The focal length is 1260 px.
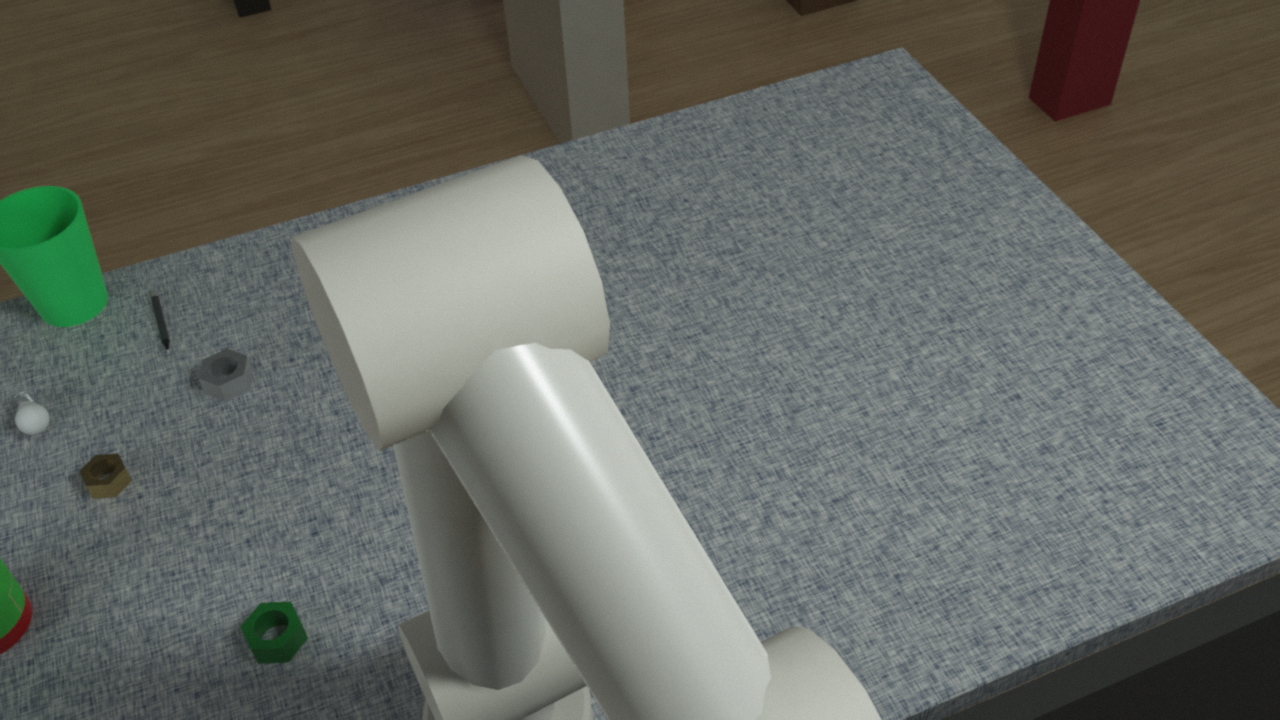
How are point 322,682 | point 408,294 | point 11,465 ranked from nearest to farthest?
point 408,294 < point 322,682 < point 11,465

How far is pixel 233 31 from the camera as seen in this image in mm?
3234

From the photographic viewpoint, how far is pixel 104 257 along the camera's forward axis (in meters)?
2.647

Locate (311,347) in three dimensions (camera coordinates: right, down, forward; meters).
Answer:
(-0.293, -0.011, 1.126)

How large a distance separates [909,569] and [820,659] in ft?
1.584

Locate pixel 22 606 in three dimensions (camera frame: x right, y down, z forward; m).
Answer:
(-0.454, 0.181, 0.929)

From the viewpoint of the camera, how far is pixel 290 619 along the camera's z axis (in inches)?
35.77

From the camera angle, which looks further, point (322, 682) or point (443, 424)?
point (322, 682)

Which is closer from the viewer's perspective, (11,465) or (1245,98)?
(11,465)

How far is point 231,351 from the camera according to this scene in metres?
1.097

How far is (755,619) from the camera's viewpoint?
36.10 inches

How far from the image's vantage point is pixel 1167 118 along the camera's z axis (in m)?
2.832

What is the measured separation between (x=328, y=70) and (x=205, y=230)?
24.09 inches

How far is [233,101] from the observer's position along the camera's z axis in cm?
302.0

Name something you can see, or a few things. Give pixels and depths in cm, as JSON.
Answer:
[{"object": "cup", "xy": [56, 262], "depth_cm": 109.6}]

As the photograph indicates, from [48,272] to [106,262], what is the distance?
65.13 inches

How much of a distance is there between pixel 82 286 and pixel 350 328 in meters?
0.811

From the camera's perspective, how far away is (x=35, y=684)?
903 millimetres
